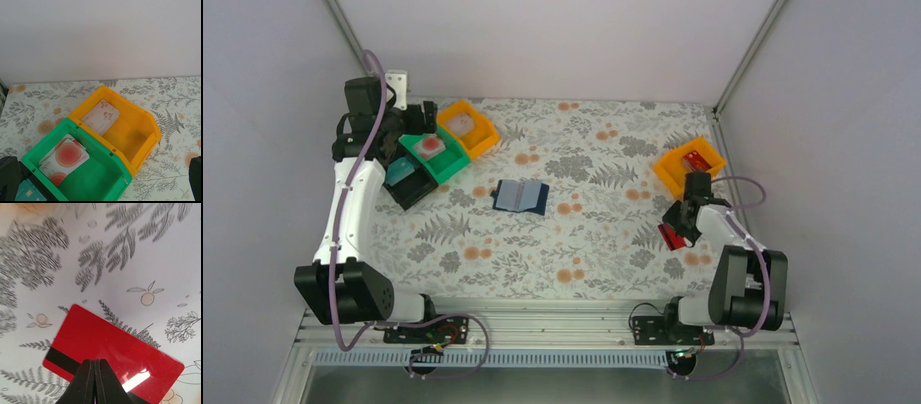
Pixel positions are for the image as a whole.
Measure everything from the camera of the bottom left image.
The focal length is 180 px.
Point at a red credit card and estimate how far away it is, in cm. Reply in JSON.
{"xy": [112, 347], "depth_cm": 12.2}
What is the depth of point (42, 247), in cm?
11.8
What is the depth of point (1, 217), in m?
0.119
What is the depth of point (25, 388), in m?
0.137
